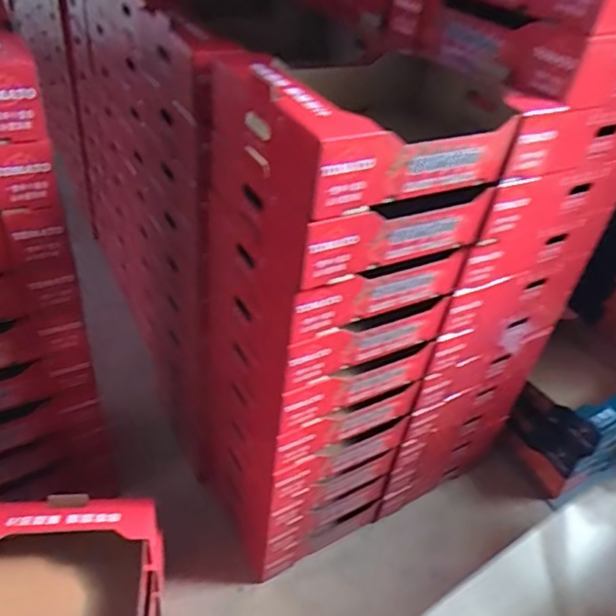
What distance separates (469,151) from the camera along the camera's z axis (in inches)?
29.15

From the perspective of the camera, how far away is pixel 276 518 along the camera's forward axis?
1104 mm

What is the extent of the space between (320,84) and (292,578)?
1.001m

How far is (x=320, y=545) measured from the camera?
4.334 ft

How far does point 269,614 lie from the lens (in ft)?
3.862

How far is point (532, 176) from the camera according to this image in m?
0.833

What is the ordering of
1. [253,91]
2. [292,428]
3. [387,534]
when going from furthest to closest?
1. [387,534]
2. [292,428]
3. [253,91]

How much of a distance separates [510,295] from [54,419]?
0.891m

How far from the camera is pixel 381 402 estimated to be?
1054mm

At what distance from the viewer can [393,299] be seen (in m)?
0.865

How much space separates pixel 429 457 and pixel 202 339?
1.980 ft

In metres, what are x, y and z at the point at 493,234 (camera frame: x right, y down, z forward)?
(0.287, -0.114, 0.876)

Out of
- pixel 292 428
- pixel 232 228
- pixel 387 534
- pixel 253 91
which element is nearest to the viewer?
pixel 253 91

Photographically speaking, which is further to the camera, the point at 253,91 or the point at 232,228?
the point at 232,228

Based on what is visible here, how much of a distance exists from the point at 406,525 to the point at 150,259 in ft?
3.134

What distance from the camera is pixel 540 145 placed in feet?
2.637

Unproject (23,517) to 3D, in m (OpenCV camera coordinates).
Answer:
(-0.485, 0.356, 0.967)

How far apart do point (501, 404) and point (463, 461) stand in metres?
0.206

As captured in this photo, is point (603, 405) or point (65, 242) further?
point (603, 405)

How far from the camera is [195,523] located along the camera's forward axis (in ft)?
4.369

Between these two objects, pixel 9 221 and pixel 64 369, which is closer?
pixel 9 221

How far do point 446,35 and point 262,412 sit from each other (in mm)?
732

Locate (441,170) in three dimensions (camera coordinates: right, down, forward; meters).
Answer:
(0.173, -0.178, 0.734)
